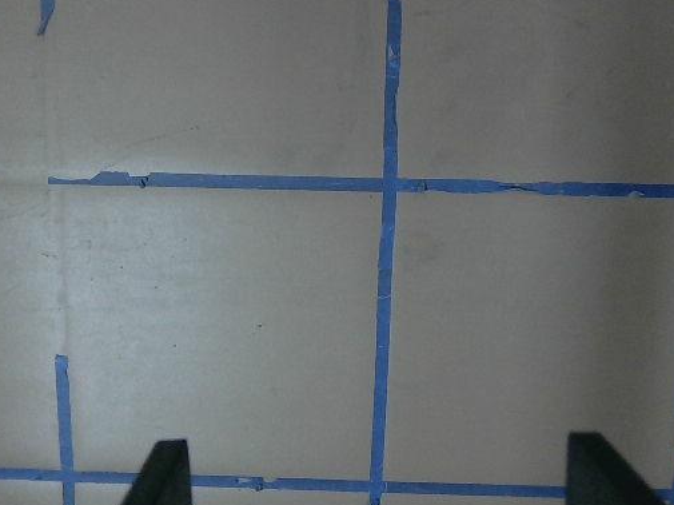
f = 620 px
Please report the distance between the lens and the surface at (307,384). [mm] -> 478 mm.
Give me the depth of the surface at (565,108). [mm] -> 435 mm.
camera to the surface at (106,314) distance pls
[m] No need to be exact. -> 0.47 m.
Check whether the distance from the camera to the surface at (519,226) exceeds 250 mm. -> Yes.
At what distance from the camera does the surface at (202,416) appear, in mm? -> 483 mm.
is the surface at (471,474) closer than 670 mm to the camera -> Yes.
